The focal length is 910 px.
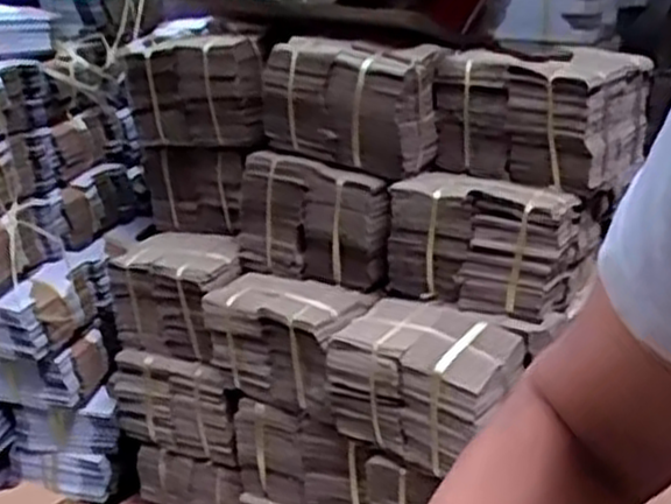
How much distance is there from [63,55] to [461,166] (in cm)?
87.6

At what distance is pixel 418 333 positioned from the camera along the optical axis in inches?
49.77

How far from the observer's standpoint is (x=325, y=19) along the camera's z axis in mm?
1513

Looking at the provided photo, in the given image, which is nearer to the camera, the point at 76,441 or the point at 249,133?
the point at 249,133

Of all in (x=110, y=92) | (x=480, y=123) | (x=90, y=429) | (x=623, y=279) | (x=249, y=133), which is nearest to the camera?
(x=623, y=279)

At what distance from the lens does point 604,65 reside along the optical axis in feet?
4.378

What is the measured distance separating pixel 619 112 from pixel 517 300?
1.100 feet

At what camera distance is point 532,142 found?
1.349 m

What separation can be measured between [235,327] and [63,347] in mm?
401

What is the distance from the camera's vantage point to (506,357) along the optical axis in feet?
4.020

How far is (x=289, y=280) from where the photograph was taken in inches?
58.29

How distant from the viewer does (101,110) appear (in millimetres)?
1905

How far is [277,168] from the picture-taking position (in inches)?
58.80

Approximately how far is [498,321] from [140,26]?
4.144 feet

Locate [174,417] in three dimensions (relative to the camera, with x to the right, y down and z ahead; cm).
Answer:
(-28.6, 29.2, 160.6)

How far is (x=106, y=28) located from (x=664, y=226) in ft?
6.140

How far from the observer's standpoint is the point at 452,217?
4.282 feet

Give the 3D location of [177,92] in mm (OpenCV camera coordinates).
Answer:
(-282, -284, 1617)

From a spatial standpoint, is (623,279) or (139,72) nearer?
(623,279)

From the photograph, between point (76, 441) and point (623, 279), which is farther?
point (76, 441)

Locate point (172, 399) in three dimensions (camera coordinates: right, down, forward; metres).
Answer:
(-0.289, 0.262, 1.610)

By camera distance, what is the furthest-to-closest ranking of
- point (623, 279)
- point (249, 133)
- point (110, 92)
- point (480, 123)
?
point (110, 92) → point (249, 133) → point (480, 123) → point (623, 279)

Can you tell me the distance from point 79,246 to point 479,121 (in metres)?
0.867
